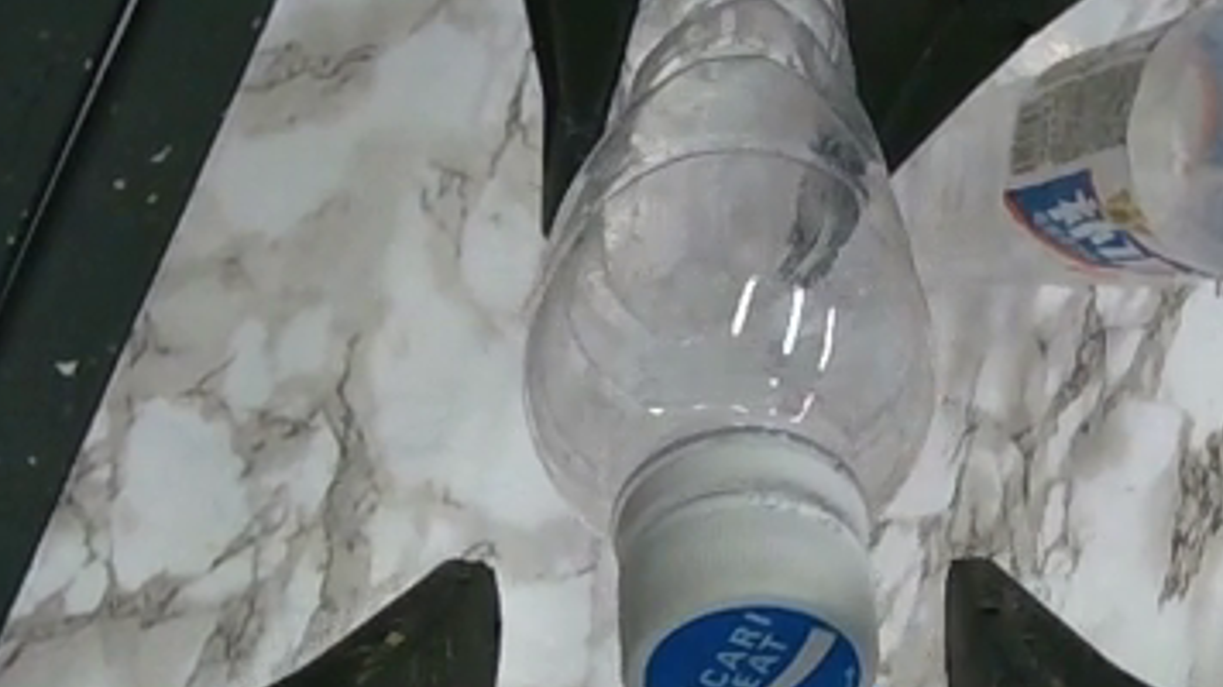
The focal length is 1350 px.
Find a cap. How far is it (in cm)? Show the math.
Position in the image: (743, 527)
Edges: (618, 602), (871, 582)
Span in pixels = sqrt((871 - 618)^2 + (602 - 582)^2) = 254 px
Physical span ≈ 2.9 cm
Distance from the camera = focal length * physical span / span in pixels = 1350 * 2.9 / 254 = 15.4 cm
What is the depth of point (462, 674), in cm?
13.3
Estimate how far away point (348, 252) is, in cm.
42.4
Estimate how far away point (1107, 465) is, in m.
0.514
